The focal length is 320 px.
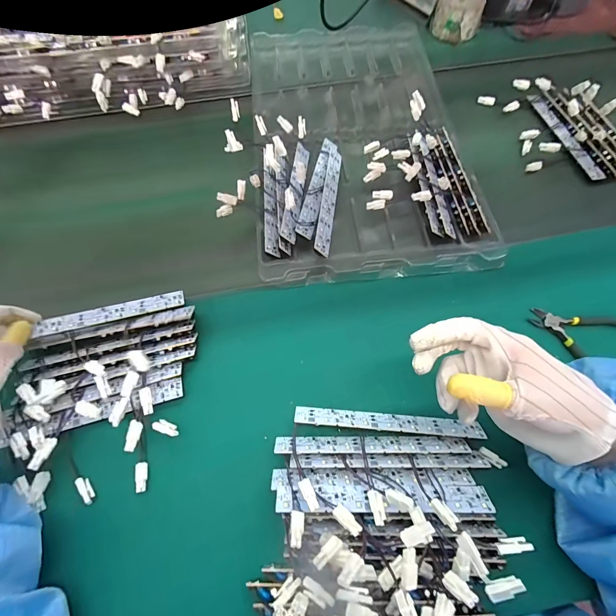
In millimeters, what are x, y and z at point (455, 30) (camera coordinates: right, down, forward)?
(274, -518, 600)

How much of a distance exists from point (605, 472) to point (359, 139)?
1.626 ft

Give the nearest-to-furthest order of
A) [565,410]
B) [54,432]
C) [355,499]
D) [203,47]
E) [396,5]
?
[565,410]
[355,499]
[54,432]
[203,47]
[396,5]

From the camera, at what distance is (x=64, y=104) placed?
0.56 m

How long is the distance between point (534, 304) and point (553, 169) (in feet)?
0.86

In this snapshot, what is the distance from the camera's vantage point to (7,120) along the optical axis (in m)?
0.54

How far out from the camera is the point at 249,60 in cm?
57.7

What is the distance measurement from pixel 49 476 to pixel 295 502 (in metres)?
0.25

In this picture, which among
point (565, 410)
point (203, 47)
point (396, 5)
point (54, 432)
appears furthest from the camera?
point (396, 5)

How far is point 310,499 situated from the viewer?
278 mm

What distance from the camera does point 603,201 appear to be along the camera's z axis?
48.8cm

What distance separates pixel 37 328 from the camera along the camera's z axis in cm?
34.6

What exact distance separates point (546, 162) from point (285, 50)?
48.7 centimetres

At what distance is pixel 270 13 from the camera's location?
2.208 ft

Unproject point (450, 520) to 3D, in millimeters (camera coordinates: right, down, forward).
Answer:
(108, 161, 243)

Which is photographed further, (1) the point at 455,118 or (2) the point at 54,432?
(1) the point at 455,118

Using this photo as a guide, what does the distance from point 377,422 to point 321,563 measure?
131 millimetres

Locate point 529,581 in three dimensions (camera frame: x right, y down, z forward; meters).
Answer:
(0.205, 0.253, 0.298)

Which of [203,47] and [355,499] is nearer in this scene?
[355,499]

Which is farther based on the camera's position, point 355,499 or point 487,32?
point 487,32

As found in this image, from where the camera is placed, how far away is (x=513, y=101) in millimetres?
520

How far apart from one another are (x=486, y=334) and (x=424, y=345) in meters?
0.05

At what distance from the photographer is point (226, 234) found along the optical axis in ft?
1.72
